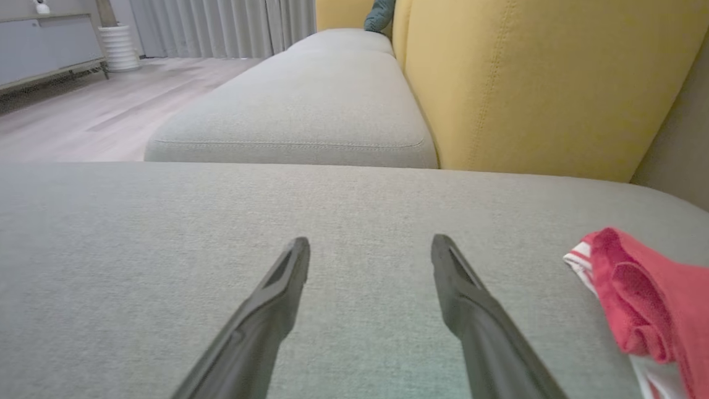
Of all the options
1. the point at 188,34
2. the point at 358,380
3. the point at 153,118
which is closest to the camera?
the point at 358,380

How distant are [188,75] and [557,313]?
10.362 feet

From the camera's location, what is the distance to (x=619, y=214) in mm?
288

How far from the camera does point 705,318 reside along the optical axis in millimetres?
130

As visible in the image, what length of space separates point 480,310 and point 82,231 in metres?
0.313

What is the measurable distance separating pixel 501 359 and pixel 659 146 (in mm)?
596

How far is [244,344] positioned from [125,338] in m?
0.151

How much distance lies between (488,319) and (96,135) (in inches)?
78.01

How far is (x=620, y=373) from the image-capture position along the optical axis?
148 mm

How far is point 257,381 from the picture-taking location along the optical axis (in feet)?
0.217

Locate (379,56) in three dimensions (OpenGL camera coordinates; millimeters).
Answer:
(102, 565, -1244)

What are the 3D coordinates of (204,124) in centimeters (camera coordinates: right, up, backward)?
(-27.5, 13.7, -57.9)

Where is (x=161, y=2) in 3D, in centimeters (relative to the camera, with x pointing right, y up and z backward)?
(-200.7, 204.7, -330.0)

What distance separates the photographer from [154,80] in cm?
255.1

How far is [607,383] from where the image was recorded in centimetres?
14.4

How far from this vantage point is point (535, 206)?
0.970 feet

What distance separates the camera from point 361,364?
0.154m

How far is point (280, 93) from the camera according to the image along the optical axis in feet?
2.258

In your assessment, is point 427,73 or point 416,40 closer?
point 427,73

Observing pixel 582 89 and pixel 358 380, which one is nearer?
pixel 358 380

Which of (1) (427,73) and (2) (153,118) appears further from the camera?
(2) (153,118)

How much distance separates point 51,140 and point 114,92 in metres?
0.959

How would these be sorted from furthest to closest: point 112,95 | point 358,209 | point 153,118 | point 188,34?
point 188,34, point 112,95, point 153,118, point 358,209
